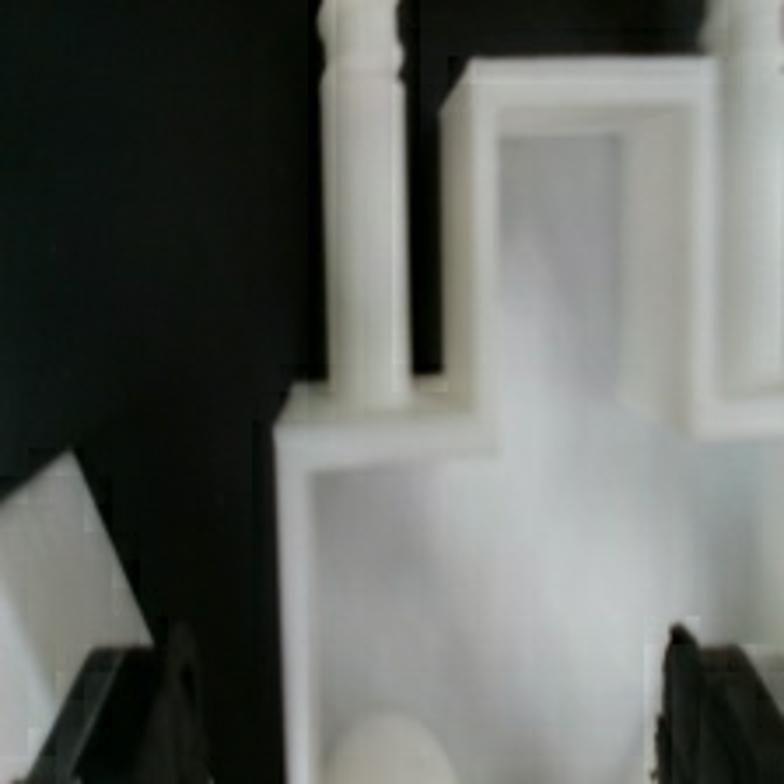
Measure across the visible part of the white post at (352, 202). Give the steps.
True size ≈ 1.4 cm
Endpoints: (323, 203), (404, 201)
Size in the image = sqrt((404 - 323)^2 + (203 - 201)^2) = 81 px
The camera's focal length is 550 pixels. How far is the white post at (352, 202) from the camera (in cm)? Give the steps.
Depth = focal length * true size / size in the image = 550 * 1.4 / 81 = 9.5 cm
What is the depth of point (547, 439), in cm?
11.7
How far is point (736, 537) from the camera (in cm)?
12.2
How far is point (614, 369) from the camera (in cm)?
11.7
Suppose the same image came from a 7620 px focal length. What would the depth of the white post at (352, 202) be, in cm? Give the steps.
Depth = focal length * true size / size in the image = 7620 * 1.4 / 81 = 131.7 cm
